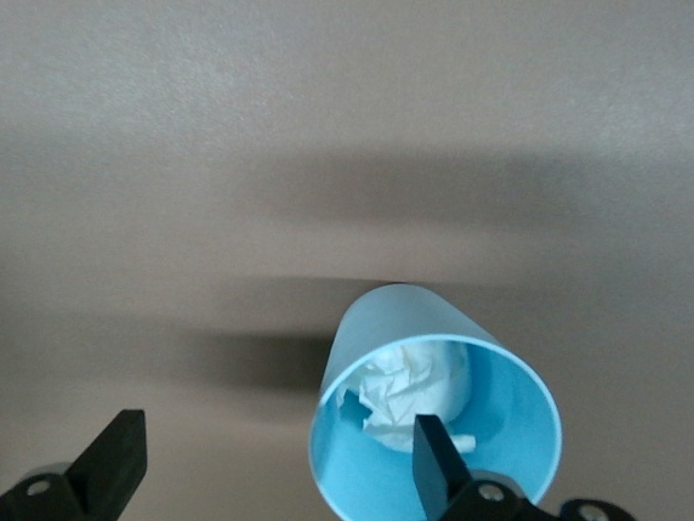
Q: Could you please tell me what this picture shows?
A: A light blue cup with crumpled white material inside sits on a plain greyish-beige surface, with two black gripper fingers at the bottom edge.
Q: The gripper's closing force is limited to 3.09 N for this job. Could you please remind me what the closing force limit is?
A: The closing force limit is 3.09 N.
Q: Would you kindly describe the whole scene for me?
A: The view looks down on a smooth, plain greyish-beige surface with soft, dark shadows across it. A light blue cup stands towards the lower right with a crumpled white wad inside. Two black gripper fingers reach in from the bottom edge, and the right one overlaps the cup's opening.
Q: In the gripper's own coordinates, how far up or down is the crumpled white paper wad seen at (409, 394) from its approach axis, in inches?
A: 0.3 up
Q: Given the gripper's current pointing direction, how far ahead of the fingertips is the crumpled white paper wad seen at (409, 394), in inches? Leave out the unit.
A: 0.8
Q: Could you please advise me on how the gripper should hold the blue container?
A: Grip it gently by its rim or wall, and keep it steady so the contents don't fall out.
Q: How big is the sideways gap from the hand to the crumpled white paper wad seen at (409, 394), and which way, in inches?
A: 2.0 to the right
